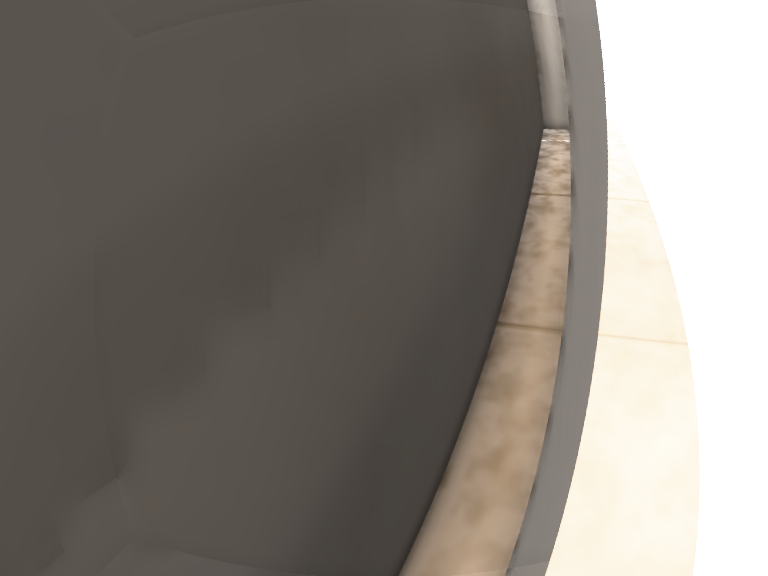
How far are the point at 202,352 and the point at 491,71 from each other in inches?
19.09

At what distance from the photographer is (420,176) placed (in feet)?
0.788

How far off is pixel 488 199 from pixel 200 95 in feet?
1.244

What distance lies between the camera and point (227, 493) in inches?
4.51

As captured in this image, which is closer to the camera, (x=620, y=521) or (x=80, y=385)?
(x=80, y=385)

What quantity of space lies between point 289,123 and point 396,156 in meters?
0.091

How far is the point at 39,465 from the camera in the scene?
56 mm

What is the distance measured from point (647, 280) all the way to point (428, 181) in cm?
49.5

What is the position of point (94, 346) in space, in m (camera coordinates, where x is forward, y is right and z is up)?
(0.073, -0.074, -0.015)

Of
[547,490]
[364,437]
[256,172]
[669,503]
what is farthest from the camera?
[669,503]

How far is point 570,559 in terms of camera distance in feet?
0.848

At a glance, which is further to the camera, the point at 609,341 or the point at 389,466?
the point at 609,341

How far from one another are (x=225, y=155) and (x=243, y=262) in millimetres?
36

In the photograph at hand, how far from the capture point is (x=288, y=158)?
0.131 m

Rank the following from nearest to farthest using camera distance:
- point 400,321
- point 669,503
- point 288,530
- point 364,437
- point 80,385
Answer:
1. point 80,385
2. point 288,530
3. point 364,437
4. point 400,321
5. point 669,503

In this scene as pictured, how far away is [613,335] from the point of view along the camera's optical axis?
45.7 cm

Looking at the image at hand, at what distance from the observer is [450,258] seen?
0.309m

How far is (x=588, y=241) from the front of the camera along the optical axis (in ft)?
0.105

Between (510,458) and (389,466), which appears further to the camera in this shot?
(510,458)

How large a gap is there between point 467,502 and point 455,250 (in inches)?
10.38

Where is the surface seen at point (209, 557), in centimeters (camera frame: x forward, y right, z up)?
(10.4, -6.7, -10.3)

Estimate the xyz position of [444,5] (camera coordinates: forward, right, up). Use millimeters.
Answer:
(261, 54, 253)

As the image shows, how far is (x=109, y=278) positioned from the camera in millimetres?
77
